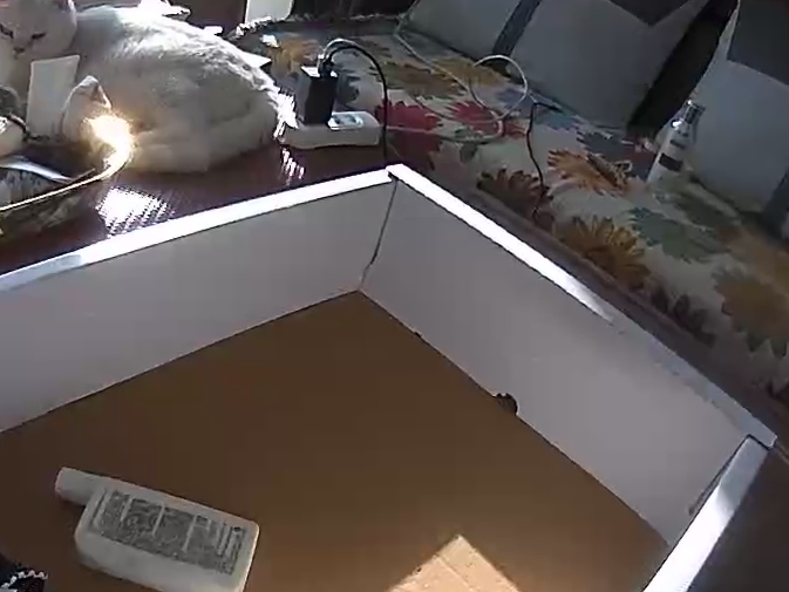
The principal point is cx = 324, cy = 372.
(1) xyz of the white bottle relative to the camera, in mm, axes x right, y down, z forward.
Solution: [-79, 69, 331]
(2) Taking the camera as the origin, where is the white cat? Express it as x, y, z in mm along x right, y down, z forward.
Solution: [-266, -390, 784]
